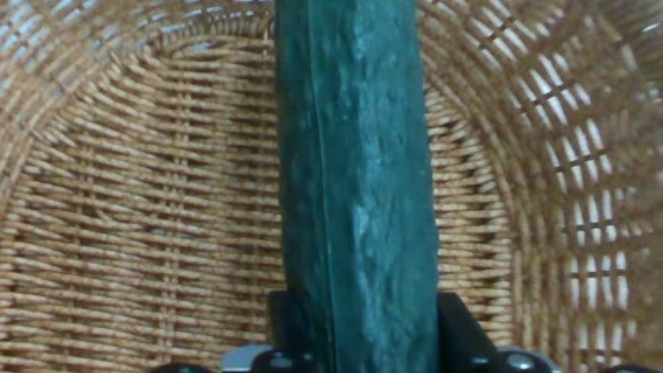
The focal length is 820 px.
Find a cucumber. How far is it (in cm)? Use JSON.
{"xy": [358, 175], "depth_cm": 15.8}
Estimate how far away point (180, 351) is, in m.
0.280
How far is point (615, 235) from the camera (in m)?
0.248
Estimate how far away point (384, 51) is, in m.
0.165
